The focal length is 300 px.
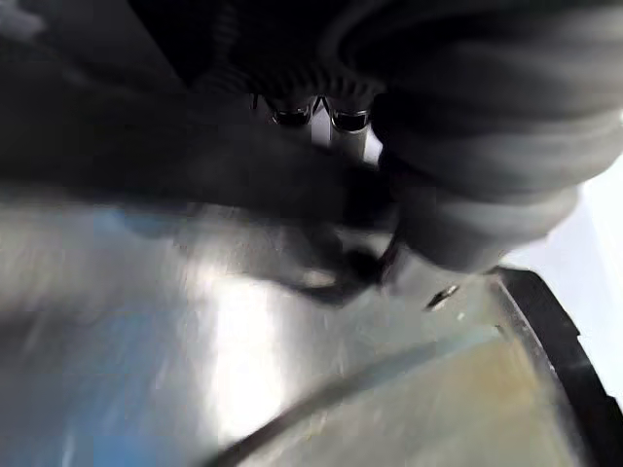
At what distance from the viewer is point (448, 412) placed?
0.141 meters

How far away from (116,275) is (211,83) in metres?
0.067

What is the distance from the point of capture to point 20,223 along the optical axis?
91 mm

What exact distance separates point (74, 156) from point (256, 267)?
0.069 m

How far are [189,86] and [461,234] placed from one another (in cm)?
8.6

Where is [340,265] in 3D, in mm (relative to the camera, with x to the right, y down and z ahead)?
(9, 6, 124)

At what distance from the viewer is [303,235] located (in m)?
0.120

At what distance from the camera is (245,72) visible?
8.0 centimetres

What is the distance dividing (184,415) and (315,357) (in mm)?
48

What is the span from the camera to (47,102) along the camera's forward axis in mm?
100

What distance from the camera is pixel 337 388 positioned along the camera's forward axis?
0.380 ft

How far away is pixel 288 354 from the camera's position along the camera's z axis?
0.362 ft

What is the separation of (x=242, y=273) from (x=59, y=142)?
0.072 meters

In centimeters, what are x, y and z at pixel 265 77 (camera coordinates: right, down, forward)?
(-1.4, -4.6, 8.1)

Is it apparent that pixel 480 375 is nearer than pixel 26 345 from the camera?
No

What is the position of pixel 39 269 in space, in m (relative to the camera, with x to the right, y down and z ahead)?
(-0.083, 0.005, 0.091)

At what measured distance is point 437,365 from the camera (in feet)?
0.457

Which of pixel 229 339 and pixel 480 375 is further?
pixel 480 375

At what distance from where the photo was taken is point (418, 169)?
69mm

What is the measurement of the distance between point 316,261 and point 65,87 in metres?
0.106
